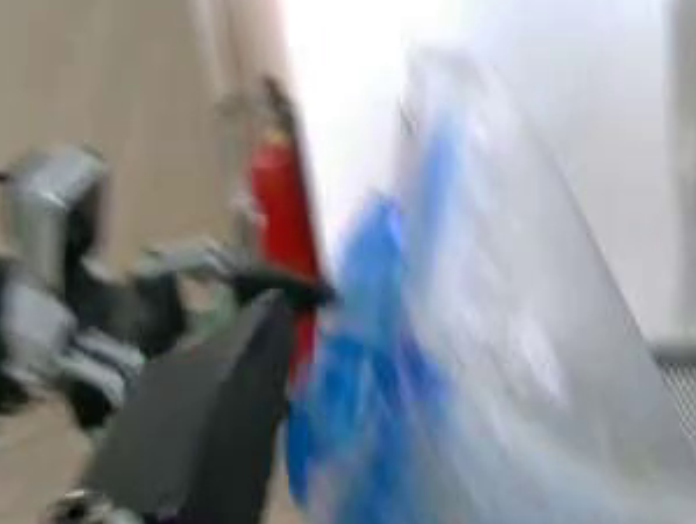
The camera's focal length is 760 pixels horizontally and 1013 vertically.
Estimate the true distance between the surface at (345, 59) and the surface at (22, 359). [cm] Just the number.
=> 65.7
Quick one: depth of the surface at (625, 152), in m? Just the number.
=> 0.666
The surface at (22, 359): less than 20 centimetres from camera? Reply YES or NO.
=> NO
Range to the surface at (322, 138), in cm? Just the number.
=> 110.6
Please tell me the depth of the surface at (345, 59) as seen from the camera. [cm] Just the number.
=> 101.3
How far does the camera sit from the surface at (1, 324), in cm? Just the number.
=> 43.7
